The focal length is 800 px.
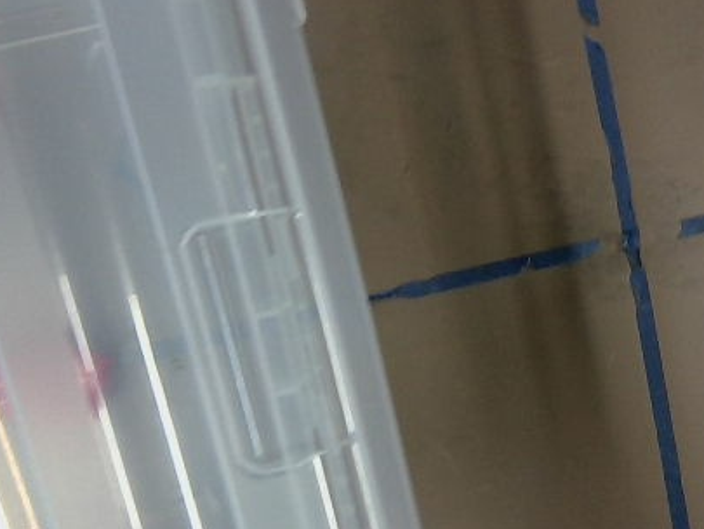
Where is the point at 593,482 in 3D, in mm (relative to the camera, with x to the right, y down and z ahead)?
(140, 126, 459)

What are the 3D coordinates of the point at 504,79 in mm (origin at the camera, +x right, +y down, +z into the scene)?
(82, -99, 431)

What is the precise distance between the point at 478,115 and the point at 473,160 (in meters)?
0.024

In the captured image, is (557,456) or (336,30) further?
(557,456)

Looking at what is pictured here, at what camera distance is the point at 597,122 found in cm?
43.5

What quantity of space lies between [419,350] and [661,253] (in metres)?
0.146

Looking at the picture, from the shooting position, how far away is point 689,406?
1.494 feet

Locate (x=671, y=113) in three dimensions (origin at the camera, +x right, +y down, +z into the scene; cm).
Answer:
(17.5, -8.2, 43.6)

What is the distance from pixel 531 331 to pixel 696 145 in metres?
0.137

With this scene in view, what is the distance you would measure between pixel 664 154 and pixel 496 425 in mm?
178

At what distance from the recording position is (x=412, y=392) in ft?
1.473

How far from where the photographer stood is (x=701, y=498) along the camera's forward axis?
0.462 m

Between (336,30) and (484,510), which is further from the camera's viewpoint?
(484,510)

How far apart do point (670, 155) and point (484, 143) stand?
0.341ft

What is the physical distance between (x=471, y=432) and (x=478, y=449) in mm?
11

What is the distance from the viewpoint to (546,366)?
1.476ft

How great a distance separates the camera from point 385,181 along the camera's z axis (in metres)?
0.436

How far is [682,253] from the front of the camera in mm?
445

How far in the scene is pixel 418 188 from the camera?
0.437 metres

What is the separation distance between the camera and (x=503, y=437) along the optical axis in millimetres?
454
